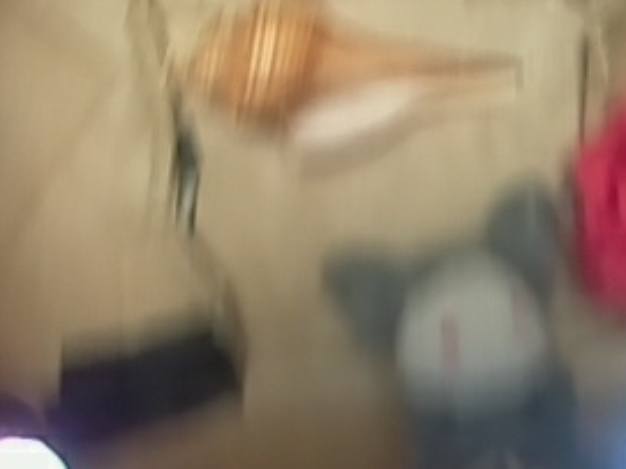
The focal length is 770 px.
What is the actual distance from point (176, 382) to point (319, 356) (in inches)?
1.46

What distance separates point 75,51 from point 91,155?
0.090 ft

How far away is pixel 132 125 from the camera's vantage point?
0.645ft

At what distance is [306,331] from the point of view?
20.1 cm

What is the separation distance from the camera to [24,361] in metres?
0.204

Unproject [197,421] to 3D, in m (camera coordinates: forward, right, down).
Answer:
(0.205, -0.030, 0.049)

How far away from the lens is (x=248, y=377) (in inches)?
8.00

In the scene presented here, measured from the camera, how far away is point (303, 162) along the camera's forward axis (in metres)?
0.197

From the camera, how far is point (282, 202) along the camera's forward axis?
0.198 metres

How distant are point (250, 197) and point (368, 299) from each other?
0.040 m

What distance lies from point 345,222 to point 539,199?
4.9 cm

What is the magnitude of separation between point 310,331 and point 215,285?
0.090 ft

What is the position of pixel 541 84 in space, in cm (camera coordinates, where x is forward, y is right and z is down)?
(19.3, 5.9, -3.8)

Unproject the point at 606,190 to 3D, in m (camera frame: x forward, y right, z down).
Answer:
(0.175, 0.068, -0.010)

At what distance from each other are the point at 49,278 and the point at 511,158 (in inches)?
4.90

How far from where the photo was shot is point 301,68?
0.179m

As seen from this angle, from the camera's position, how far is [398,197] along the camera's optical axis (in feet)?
0.647

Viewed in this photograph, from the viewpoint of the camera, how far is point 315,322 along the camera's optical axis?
0.659 ft
